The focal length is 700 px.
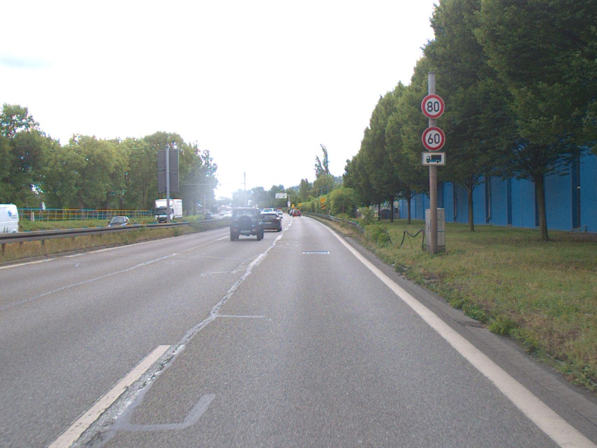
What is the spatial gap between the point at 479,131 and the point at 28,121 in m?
55.6

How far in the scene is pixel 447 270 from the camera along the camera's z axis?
17.2m

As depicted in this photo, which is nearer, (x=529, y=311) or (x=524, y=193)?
(x=529, y=311)

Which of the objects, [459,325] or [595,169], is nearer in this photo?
[459,325]

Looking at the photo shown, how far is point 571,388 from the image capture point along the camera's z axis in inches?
251

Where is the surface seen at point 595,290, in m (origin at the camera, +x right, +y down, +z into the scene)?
(4.86, 1.04, 11.28)

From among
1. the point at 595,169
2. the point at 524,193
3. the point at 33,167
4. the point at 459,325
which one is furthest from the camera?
the point at 33,167

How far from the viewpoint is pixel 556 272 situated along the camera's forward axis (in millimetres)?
15147

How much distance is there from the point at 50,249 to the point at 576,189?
93.5ft

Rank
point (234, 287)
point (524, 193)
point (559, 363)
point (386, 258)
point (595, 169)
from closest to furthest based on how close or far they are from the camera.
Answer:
point (559, 363)
point (234, 287)
point (386, 258)
point (595, 169)
point (524, 193)

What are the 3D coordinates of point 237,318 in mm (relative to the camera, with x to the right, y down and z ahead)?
(-887, 1322, 10282)

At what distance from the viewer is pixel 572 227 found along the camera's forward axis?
39901 mm

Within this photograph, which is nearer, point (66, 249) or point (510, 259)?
point (510, 259)

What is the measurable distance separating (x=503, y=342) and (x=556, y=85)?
9038 millimetres

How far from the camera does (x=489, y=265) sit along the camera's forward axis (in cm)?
1755

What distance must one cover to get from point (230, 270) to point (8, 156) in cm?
5658

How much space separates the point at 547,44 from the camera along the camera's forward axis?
1655 cm

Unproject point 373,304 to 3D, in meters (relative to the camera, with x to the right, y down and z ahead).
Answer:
(1.27, 1.30, 11.82)

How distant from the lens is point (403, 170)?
55603 mm

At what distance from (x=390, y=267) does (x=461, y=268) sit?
9.51ft

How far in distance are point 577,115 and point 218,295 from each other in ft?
31.8

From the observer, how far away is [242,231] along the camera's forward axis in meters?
36.3

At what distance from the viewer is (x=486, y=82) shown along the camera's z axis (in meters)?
26.7
